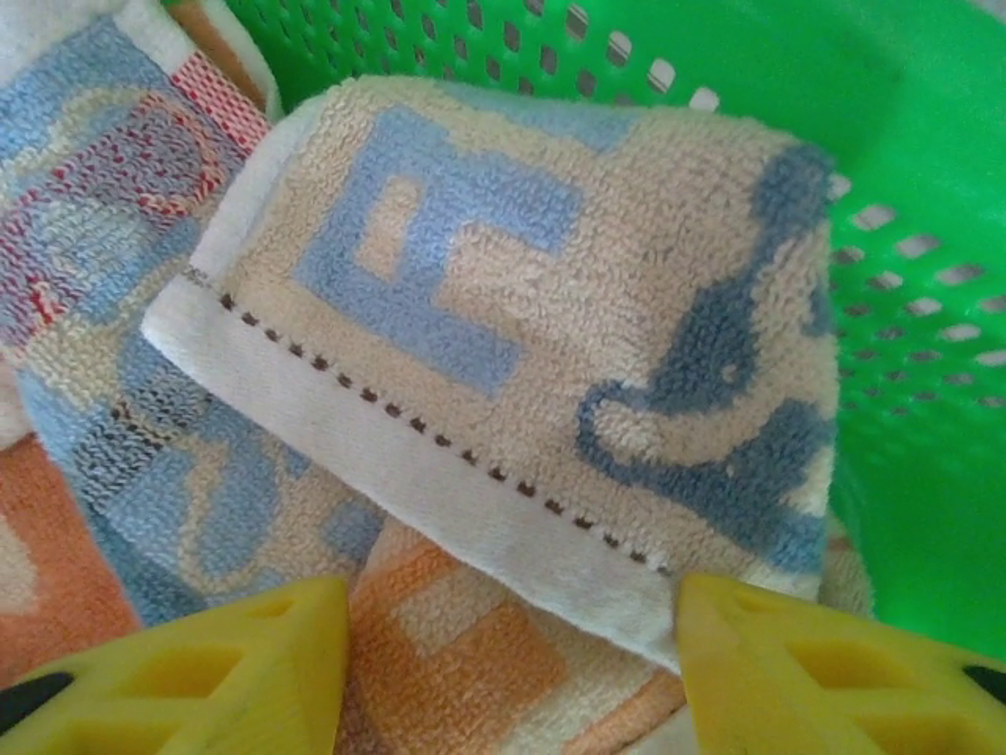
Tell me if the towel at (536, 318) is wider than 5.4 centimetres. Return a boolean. True
